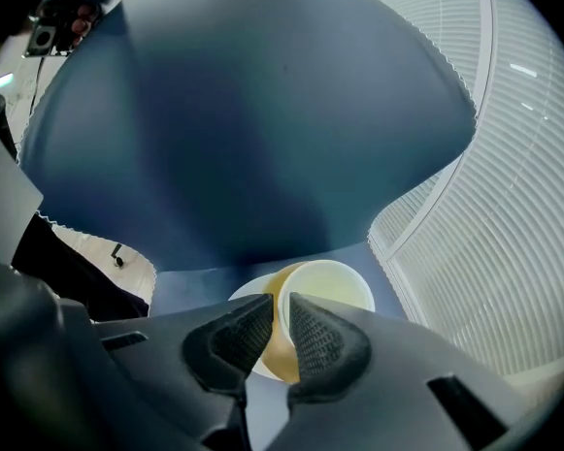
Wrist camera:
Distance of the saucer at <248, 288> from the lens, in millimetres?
176 mm
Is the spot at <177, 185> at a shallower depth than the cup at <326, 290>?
yes
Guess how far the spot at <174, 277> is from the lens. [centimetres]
20 cm
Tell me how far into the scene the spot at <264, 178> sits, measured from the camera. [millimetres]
132 mm
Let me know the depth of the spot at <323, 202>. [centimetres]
16 cm
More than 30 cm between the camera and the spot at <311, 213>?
no
